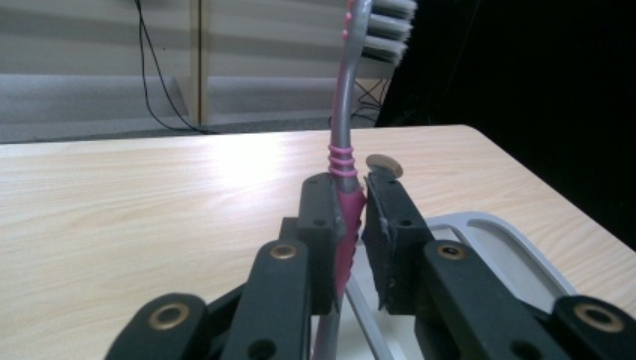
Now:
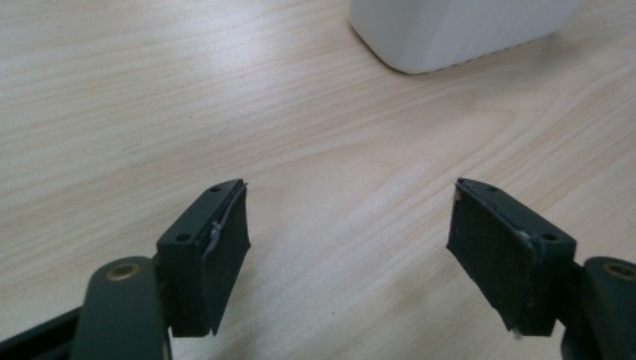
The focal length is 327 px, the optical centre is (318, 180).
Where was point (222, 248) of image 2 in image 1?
on the gripper
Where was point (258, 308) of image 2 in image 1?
out of view
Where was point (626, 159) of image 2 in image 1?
out of view
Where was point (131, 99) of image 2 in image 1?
out of view
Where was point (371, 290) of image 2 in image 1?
out of view
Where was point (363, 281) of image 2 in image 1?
out of view
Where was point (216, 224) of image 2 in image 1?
on the gripper
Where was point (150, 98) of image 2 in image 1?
out of view
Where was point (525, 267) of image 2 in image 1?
on the gripper
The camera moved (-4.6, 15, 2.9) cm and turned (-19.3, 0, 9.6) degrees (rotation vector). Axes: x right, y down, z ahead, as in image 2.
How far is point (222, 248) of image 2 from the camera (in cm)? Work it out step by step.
Same point in image 1: it moves with the camera, so can't triangulate
Estimated depth ~ 7.9 cm
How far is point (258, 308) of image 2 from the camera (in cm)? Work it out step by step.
Same point in image 1: out of view, so can't triangulate
Estimated depth ~ 11.1 cm
